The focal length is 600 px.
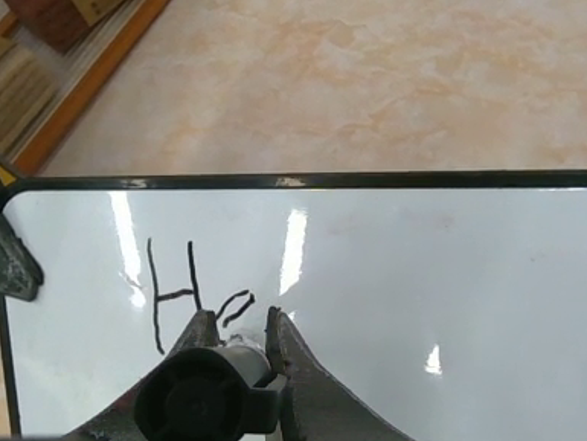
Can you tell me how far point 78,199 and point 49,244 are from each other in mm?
26

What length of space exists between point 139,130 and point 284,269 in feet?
1.19

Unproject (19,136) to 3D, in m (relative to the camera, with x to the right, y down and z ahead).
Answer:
(-0.252, -0.077, 0.537)

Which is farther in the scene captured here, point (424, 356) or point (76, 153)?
point (76, 153)

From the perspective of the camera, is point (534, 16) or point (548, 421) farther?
point (534, 16)

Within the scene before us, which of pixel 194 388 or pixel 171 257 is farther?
pixel 171 257

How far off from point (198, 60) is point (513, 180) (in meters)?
0.43

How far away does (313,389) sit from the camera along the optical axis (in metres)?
0.10

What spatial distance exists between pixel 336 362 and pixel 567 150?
0.959 feet

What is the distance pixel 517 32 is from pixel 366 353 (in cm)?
37.3

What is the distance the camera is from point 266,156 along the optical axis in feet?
1.59

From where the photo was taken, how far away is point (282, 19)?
560 millimetres

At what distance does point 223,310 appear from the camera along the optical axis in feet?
0.74

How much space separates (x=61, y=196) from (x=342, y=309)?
123mm

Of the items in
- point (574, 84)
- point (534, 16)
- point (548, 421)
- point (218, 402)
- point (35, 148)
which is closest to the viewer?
point (218, 402)

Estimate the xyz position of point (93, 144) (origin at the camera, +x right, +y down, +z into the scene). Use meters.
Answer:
(-0.182, -0.069, 0.539)

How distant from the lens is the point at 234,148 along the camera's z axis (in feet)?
1.63

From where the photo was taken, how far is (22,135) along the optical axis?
1.768ft

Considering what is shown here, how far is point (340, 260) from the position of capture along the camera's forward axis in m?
0.20

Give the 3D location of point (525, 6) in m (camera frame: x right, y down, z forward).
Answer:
(0.186, -0.172, 0.496)

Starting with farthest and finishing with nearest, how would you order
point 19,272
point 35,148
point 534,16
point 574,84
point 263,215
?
point 35,148 > point 534,16 > point 574,84 > point 19,272 > point 263,215

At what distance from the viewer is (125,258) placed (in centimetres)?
23.5

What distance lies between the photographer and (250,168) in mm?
482
